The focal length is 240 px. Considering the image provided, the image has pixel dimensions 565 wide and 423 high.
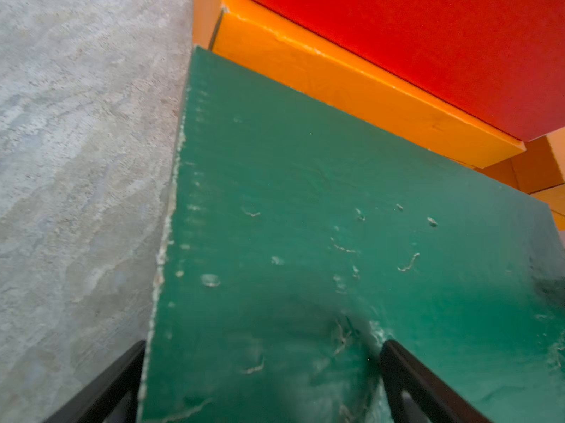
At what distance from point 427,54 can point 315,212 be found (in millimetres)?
132

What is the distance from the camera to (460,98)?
195mm

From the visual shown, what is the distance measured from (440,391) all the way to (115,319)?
17.2cm

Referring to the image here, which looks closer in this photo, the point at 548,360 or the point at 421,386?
the point at 421,386

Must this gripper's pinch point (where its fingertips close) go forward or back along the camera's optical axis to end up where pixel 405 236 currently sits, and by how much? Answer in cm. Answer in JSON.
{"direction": "forward", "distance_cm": 2.9}

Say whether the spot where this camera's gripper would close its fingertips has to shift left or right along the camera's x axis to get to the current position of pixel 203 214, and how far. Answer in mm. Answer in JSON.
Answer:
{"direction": "left", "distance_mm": 19}

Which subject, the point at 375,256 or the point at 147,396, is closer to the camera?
the point at 147,396

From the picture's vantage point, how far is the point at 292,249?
0.285 ft

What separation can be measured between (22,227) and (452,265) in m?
0.254

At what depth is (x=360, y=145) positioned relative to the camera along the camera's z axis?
12.6 cm

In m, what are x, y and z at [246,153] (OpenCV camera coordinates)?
(-0.014, -0.020, 0.090)

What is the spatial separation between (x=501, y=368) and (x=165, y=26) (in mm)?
348

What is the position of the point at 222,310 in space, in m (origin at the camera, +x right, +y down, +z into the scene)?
(-0.018, 0.027, 0.068)

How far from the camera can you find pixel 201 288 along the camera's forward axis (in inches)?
2.64

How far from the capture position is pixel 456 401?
6.6cm

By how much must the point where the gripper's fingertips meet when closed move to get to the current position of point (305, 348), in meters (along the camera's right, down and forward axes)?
(0.013, -0.010, -0.016)

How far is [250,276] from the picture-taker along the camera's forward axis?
76 mm

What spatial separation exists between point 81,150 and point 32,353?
0.402 feet

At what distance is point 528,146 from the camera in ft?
1.150

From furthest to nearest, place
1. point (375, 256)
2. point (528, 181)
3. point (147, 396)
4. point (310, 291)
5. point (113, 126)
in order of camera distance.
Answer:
1. point (528, 181)
2. point (113, 126)
3. point (375, 256)
4. point (310, 291)
5. point (147, 396)

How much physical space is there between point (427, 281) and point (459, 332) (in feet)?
0.090

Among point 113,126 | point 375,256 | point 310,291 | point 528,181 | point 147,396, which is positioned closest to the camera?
point 147,396

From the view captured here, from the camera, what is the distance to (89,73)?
7.14 inches

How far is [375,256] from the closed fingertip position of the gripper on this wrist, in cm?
5.9

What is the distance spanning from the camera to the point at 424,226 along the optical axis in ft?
0.441

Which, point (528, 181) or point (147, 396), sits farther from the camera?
point (528, 181)

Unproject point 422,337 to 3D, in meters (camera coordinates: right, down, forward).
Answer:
(0.060, 0.052, 0.106)
